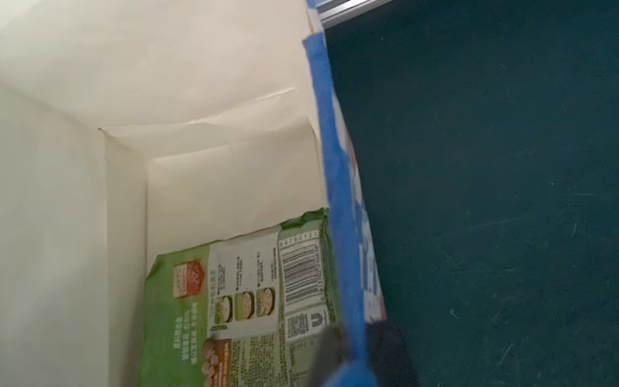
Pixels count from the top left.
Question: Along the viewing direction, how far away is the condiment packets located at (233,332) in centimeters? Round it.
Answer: Approximately 29 cm

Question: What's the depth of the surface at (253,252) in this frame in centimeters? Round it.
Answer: Approximately 31 cm

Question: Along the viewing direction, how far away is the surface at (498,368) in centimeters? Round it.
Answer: Approximately 31 cm

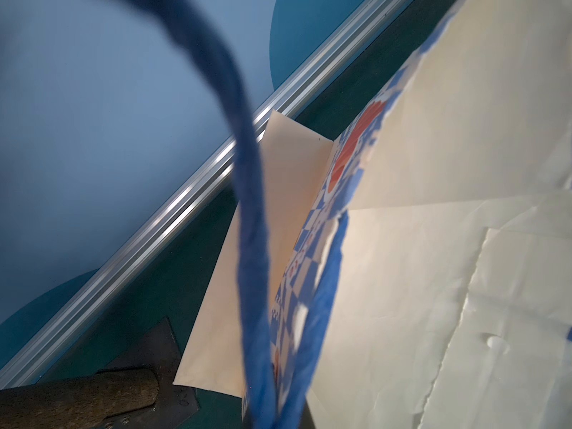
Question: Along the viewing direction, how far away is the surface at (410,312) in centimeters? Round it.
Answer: Approximately 17 cm

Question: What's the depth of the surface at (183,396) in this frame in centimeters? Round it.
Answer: Approximately 33 cm

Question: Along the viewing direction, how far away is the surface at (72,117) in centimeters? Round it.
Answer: Approximately 26 cm

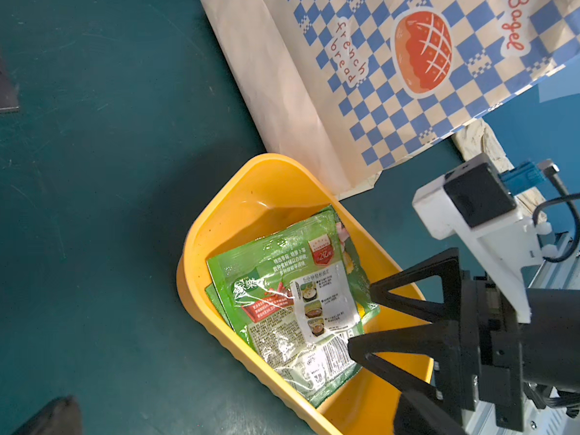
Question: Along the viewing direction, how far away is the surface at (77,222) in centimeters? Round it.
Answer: Approximately 24 cm

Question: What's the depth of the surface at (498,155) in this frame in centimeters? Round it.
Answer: Approximately 68 cm

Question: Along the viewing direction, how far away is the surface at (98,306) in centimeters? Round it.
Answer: Approximately 23 cm

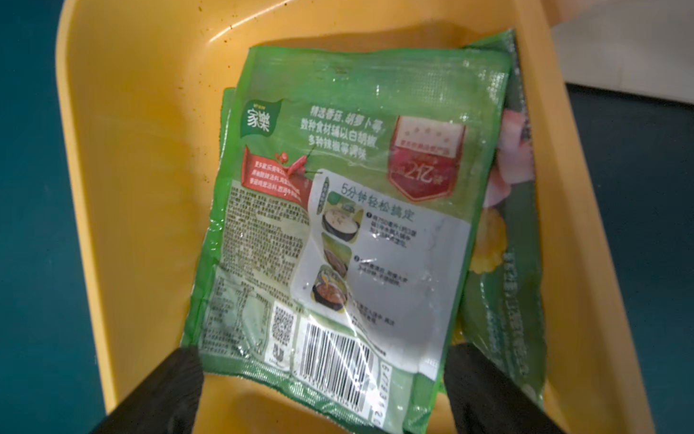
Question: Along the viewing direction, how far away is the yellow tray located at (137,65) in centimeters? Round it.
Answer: Approximately 14 cm

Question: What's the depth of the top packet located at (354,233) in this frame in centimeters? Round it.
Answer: Approximately 13 cm

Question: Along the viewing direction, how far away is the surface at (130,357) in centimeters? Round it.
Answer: Approximately 12 cm

